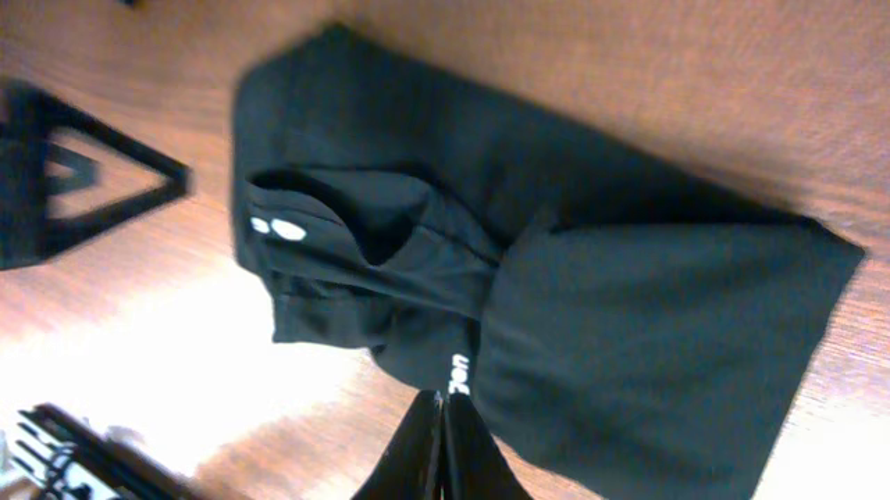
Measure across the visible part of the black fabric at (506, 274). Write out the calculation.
Real span ≈ 37.1 cm
Edges: (235, 163), (793, 393)
Span in pixels = √((793 − 235)² + (393 − 163)²) = 604 px
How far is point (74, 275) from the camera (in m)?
0.446
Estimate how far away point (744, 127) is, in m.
0.217
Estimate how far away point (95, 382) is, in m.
0.436
